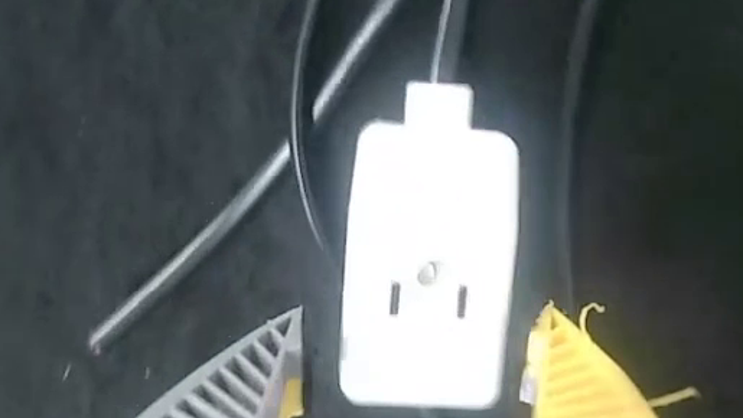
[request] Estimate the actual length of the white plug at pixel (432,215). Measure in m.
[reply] 0.055 metres
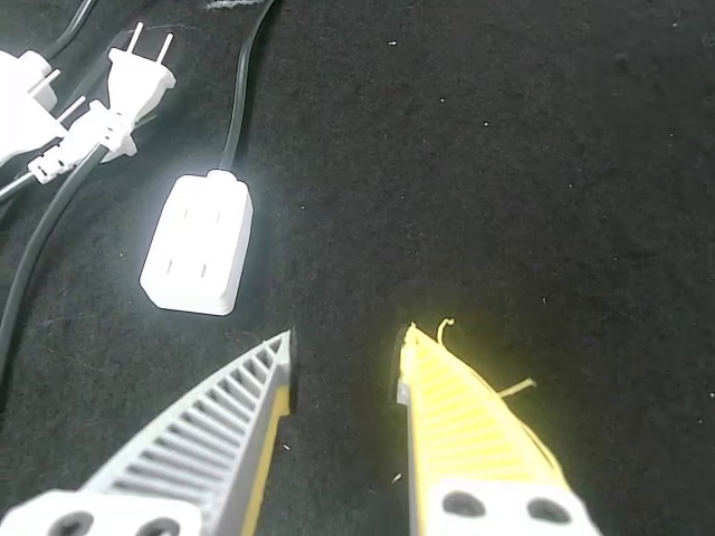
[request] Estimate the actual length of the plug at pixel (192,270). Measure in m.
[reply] 0.056 metres
